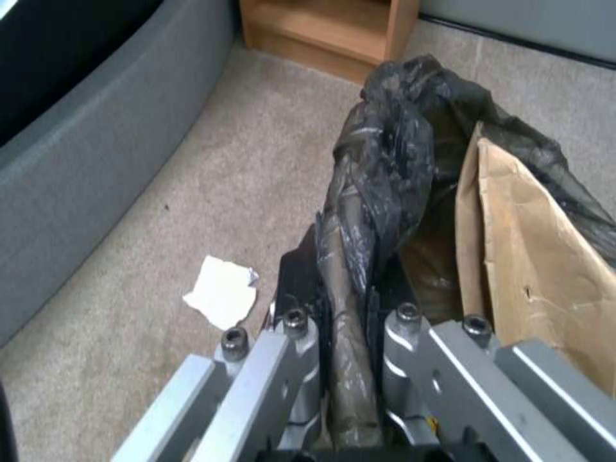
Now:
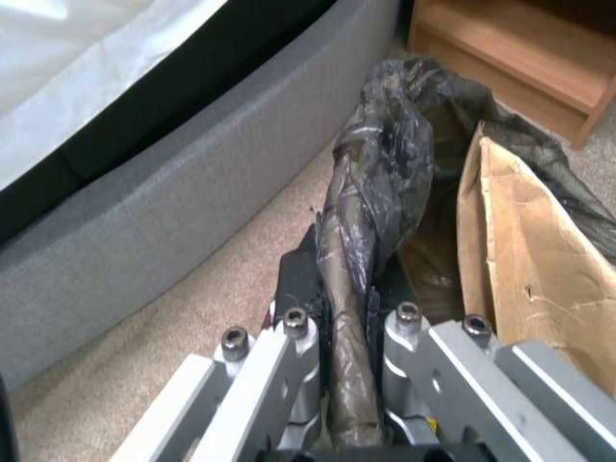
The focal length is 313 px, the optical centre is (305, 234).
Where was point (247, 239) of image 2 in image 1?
[104, 253]
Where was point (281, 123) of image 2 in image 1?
[113, 133]
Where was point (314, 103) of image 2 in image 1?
[147, 109]
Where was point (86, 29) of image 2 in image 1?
out of view
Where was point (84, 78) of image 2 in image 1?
out of view
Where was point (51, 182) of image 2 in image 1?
out of view
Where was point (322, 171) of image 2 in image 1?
[175, 171]
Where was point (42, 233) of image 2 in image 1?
out of view
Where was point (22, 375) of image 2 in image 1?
out of view
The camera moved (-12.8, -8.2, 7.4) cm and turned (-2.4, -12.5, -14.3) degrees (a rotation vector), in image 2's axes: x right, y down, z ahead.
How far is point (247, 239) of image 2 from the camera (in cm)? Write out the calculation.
Same point in image 1: (104, 253)
Lens distortion: small
Corrected for the turn = (104, 253) rotated by (2.4, 12.5, 14.3) degrees = (192, 202)
Shift in x = 192 - 247 = -55 px
Pixels from centre = 192 - 305 = -113 px
Depth = (focal length × move right - pixels from centre × move ahead) / shift = (313 × (-12.8) - (-113) × 7.4) / (-55) = (-4006.4 - (-836.2)) / (-55) = -3170.2 / (-55) = 57.6 cm
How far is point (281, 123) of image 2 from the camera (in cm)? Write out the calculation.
Same point in image 1: (113, 133)
Lens distortion: small, but non-square pixels can throw off triangulation
Depth ≈ 52.1 cm
